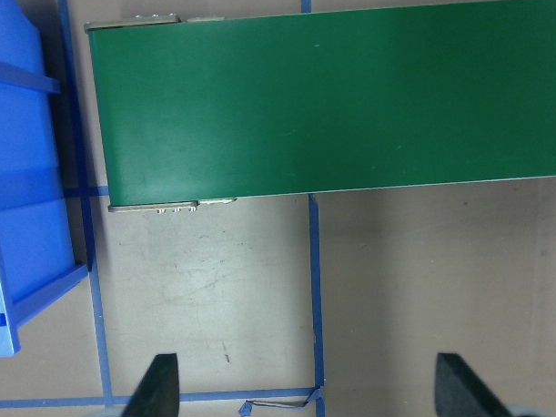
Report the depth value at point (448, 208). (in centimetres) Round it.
Estimated at 45 cm.
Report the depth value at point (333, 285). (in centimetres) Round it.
Estimated at 46 cm.
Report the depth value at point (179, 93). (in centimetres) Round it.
Estimated at 36 cm.
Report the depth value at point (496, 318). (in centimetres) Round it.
Estimated at 47 cm.
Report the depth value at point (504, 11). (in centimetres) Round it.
Estimated at 35 cm.
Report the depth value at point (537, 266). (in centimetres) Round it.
Estimated at 46 cm.
